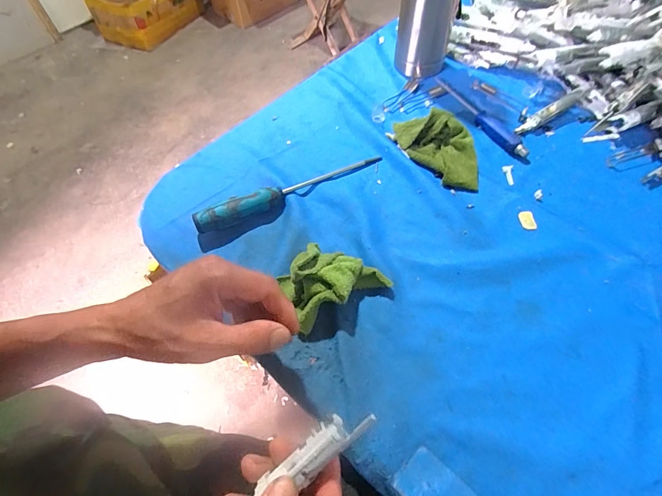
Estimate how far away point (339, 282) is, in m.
0.358
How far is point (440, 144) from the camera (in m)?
0.472
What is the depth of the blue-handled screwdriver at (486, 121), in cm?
53.8
